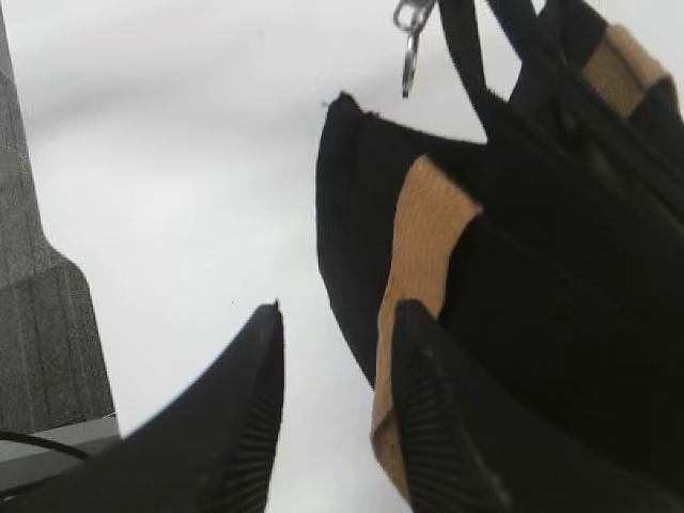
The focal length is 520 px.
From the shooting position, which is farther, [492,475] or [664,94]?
[664,94]

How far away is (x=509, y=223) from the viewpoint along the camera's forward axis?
0.568ft

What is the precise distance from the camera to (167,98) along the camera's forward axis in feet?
1.39

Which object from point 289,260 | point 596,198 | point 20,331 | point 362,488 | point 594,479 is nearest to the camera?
point 594,479

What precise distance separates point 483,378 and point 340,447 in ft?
0.77

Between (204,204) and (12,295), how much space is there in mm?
1145

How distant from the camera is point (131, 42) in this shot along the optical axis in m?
0.46

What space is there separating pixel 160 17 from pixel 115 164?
0.15 m

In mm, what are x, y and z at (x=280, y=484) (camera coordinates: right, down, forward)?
(-36, 139, 296)

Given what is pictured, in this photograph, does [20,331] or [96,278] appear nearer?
[96,278]

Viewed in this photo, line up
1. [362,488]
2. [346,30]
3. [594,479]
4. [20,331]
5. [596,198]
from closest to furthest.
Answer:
1. [594,479]
2. [596,198]
3. [362,488]
4. [346,30]
5. [20,331]

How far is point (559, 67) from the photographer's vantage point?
0.16 metres

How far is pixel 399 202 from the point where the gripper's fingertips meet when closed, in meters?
0.08

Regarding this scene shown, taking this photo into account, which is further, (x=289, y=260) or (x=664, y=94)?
(x=289, y=260)

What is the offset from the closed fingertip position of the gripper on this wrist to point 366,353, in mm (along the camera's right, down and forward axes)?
(13, 39, 168)

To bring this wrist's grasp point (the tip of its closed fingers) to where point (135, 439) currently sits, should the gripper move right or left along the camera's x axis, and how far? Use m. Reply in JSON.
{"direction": "left", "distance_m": 0.026}

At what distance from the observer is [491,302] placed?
18.2 cm

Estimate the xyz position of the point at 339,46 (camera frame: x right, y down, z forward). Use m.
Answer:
(-0.004, -0.151, 0.418)

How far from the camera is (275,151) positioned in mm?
388

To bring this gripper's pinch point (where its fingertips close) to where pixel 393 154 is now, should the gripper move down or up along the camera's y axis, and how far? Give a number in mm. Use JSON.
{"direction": "up", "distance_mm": 55}

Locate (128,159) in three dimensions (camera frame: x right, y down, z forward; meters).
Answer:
(-0.166, -0.060, 0.406)

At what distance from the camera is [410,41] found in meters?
0.41

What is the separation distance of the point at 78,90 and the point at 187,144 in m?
0.12

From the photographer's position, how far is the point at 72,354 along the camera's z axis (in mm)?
1189

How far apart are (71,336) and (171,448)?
130.4 centimetres

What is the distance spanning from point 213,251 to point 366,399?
0.14 metres

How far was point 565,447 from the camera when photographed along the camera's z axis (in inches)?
2.68
